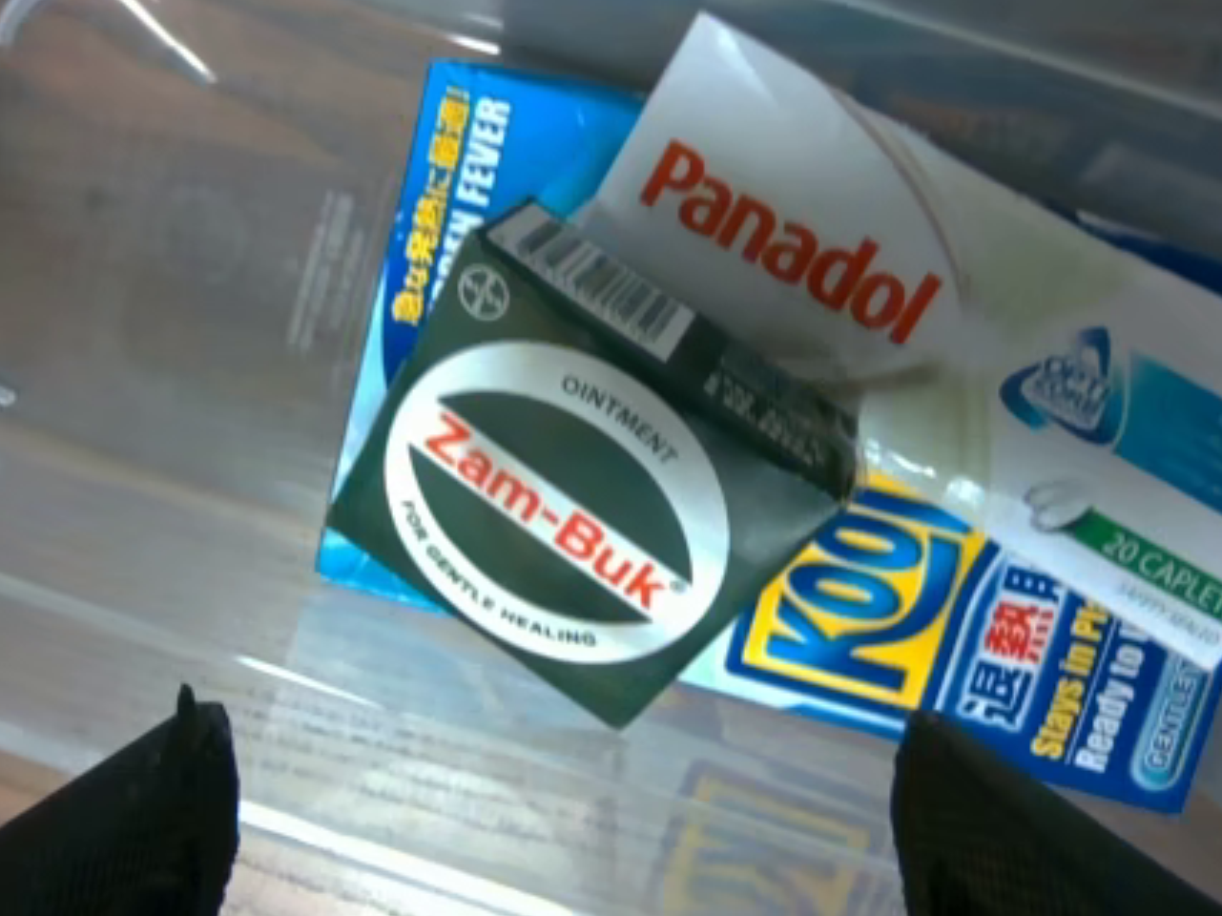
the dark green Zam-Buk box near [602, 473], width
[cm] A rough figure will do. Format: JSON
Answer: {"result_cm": 6}
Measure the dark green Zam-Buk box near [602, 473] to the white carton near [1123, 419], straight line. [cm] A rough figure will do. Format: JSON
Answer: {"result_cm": 8}
